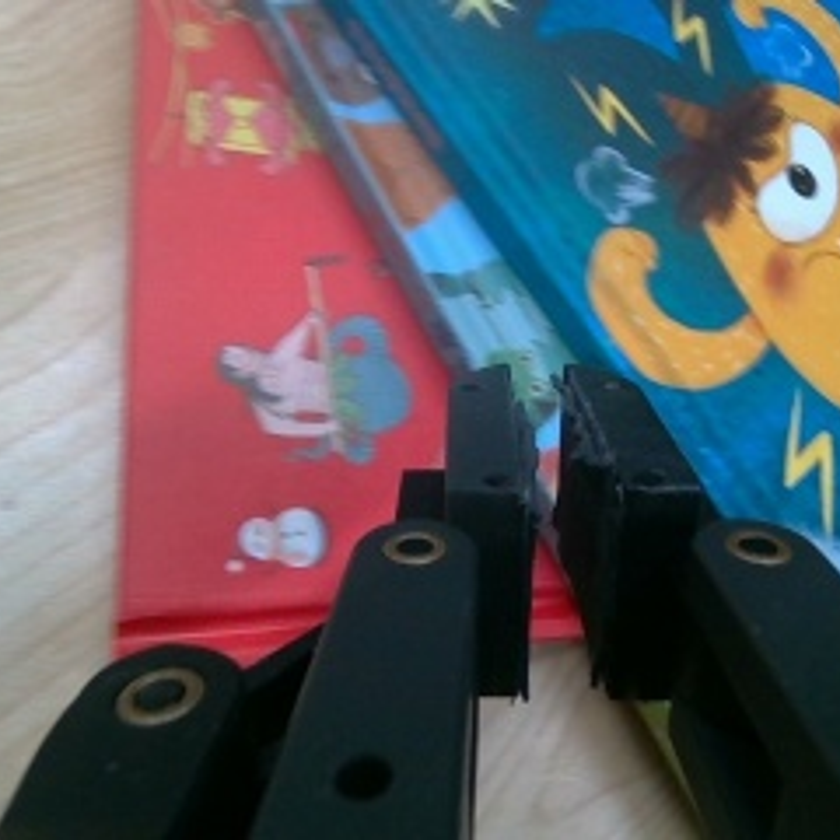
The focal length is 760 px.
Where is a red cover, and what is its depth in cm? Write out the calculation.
Pixel: (285, 362)
Endpoints: (131, 327), (425, 338)
Span in pixels = sqrt((425 - 131)**2 + (338 - 327)**2) = 294 px
Physical span ~ 5.1 cm
Distance from the camera = focal length * physical span / span in pixels = 760 * 5.1 / 294 = 13.2 cm
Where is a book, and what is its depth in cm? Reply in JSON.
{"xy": [834, 218], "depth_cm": 17.0}
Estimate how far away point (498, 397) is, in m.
0.095
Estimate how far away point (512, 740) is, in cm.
14.1
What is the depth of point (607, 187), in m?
0.148
